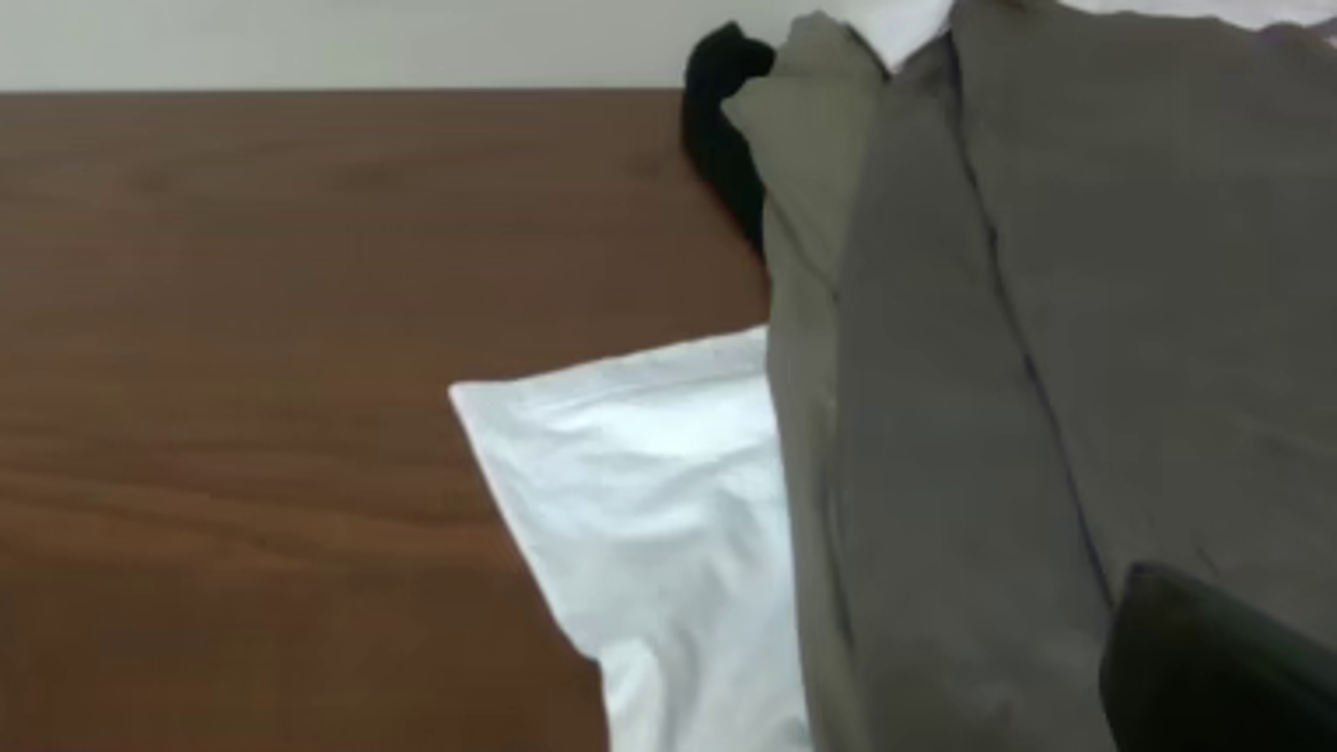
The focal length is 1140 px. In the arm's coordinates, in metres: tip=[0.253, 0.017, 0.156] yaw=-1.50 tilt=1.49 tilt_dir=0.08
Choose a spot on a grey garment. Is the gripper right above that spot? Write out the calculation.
Grey garment: at (1296, 250)
Where the gripper would land: below the picture
Error right in the picture ≈ 0.245 m
Error up in the picture ≈ 0.264 m
Picture right, in the arm's axes = (cos(yaw), sin(yaw)) = (cos(-1.50), sin(-1.50)) = (0.071, -0.997)
Picture up, in the arm's axes = (-sin(yaw), cos(yaw)) = (0.997, 0.071)
Move = error right × picture right + error up × picture up = 0.245 × (0.071, -0.997) + 0.264 × (0.997, 0.071) = (0.281, -0.226) m
Target = tip + move = (0.253, 0.017) + (0.281, -0.226) = (0.534, -0.209) m
Distance to move = √(0.281² + (-0.226)²) = 0.361 m
Lined up (within 0.02 m)? 0.361 ≥ 0.02, so no
